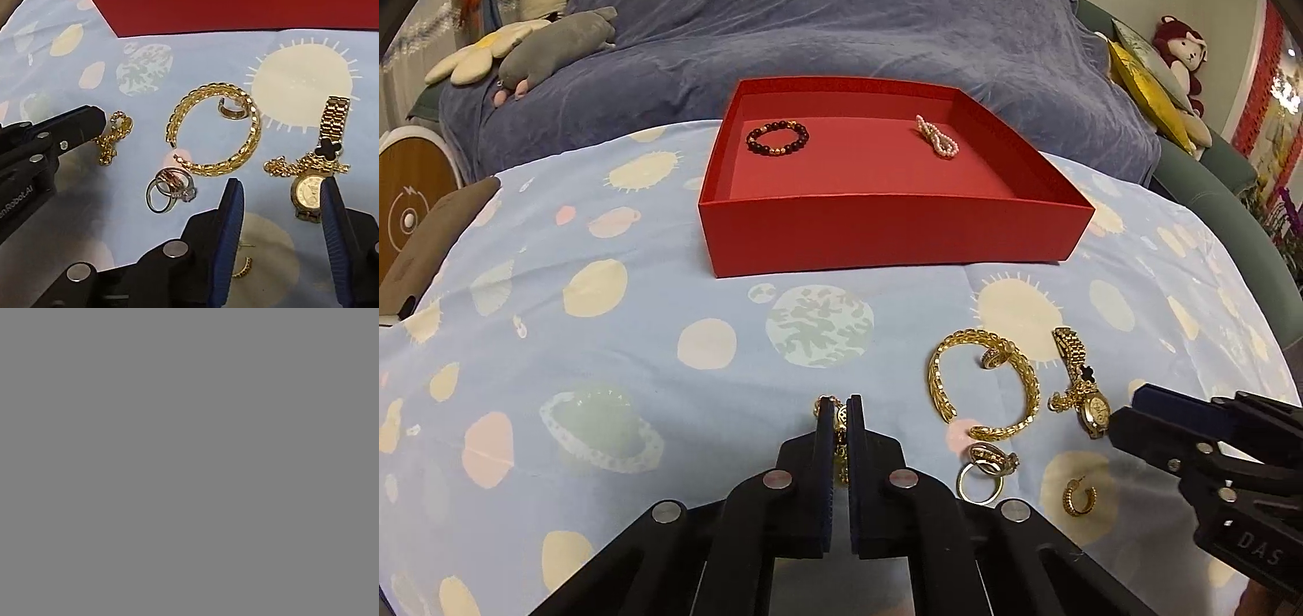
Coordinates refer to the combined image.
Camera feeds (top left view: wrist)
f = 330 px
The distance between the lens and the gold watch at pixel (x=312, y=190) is 15 cm.
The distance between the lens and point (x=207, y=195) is 17 cm.
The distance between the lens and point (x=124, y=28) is 27 cm.
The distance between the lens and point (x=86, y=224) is 20 cm.
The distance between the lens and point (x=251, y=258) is 15 cm.
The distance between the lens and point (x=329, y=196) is 10 cm.
